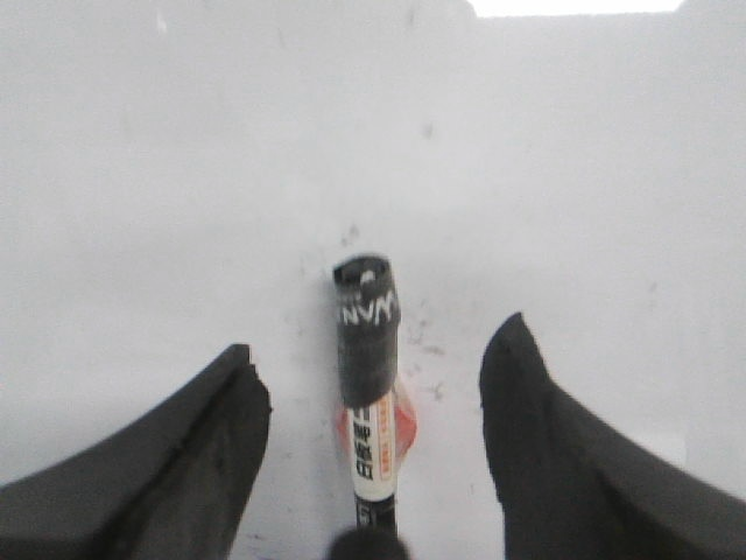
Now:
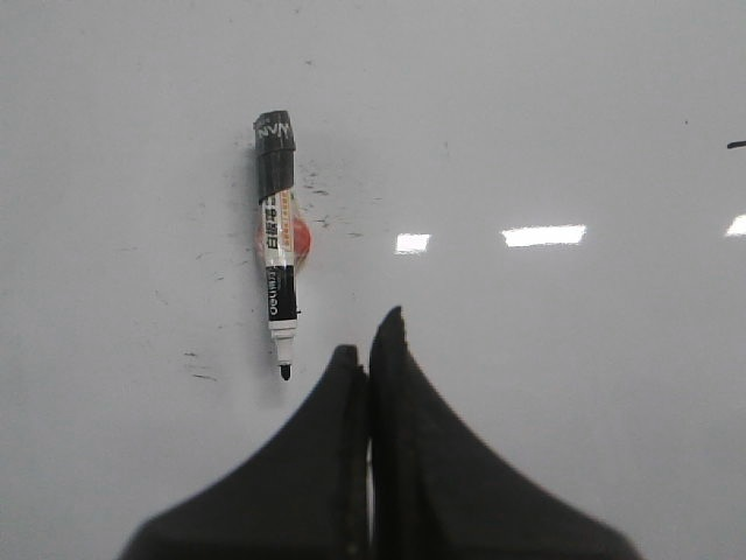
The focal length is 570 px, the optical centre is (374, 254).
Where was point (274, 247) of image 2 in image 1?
[367, 477]
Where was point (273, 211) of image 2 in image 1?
[366, 429]
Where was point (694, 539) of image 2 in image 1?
out of view
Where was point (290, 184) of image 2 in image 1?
[391, 380]
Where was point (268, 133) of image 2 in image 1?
[359, 320]
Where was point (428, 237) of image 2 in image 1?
hidden
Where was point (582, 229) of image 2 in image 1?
out of view
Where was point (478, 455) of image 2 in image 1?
on the gripper
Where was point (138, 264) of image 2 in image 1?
hidden
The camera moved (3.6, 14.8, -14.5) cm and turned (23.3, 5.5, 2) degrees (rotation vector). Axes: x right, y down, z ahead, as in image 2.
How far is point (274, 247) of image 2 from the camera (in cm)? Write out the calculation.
Match in image 1: (367, 477)
Lens distortion: small
Corrected for the turn = (367, 477) rotated by (-23.3, -5.5, -2) degrees = (316, 822)
Shift in y = 822 − 247 = 575 px
Pixels from centre = 822 − 254 = 568 px
Depth = (focal length × move down − pixels from centre × move ahead) / shift = (570 × 14.8 − 568 × (-14.5)) / 575 = (8436 − (-8236)) / 575 = 16672 / 575 = 29.0 cm
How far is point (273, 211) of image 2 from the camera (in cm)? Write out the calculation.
Match in image 1: (366, 429)
Lens distortion: small
Corrected for the turn = (366, 429) rotated by (-23.3, -5.5, -2) degrees = (314, 742)
Shift in y = 742 − 211 = 531 px
Pixels from centre = 742 − 254 = 488 px
Depth = (focal length × move down − pixels from centre × move ahead) / shift = (570 × 14.8 − 488 × (-14.5)) / 531 = (8436 − (-7076)) / 531 = 15512 / 531 = 29.2 cm
